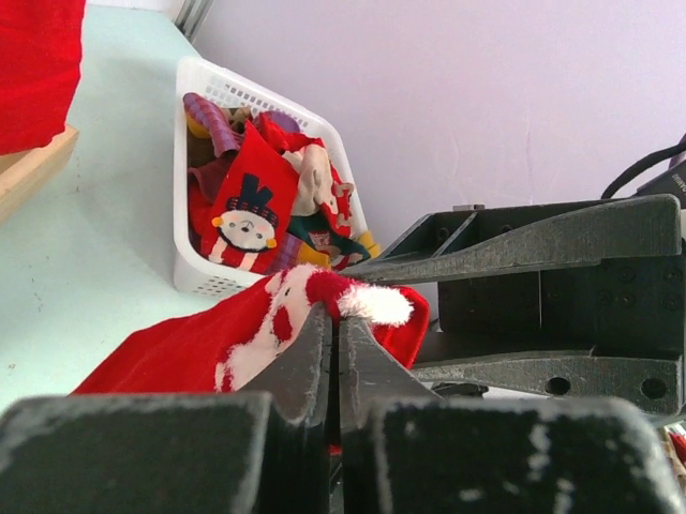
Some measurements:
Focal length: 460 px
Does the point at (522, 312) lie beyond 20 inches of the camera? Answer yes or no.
no
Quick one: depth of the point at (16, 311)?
15.9 inches
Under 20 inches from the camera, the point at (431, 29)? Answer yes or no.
no
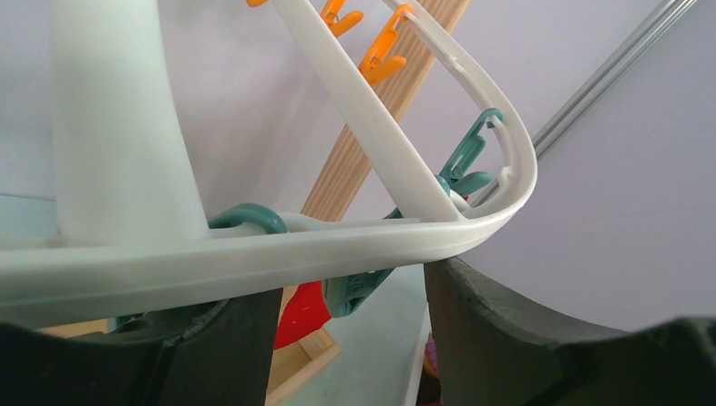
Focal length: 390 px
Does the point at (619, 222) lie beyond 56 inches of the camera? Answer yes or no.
no
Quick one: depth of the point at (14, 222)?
19.2 inches
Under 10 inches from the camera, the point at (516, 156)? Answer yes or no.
yes
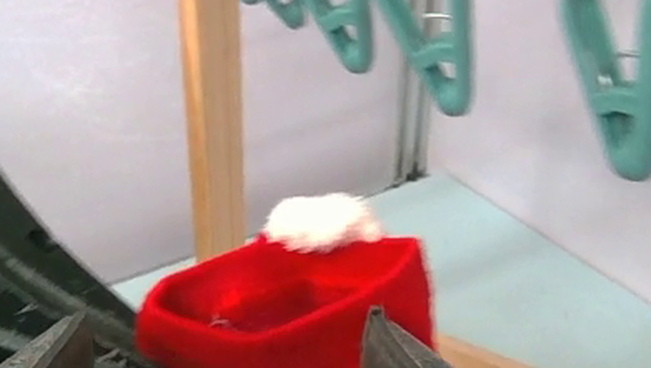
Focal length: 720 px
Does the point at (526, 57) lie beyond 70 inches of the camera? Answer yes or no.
no
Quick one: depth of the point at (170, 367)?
6.4 inches
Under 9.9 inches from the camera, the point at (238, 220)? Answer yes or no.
no
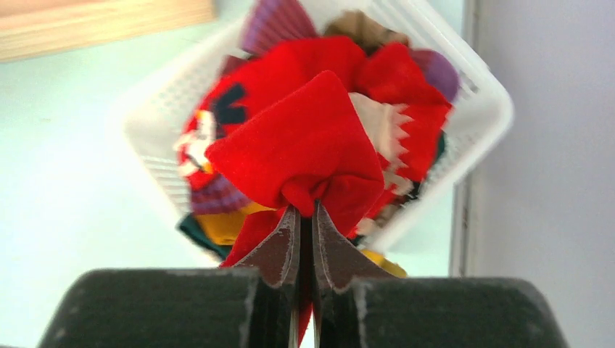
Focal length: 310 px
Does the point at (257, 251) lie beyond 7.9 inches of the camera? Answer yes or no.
no
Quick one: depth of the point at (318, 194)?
5.3 inches
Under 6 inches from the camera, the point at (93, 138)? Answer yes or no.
no
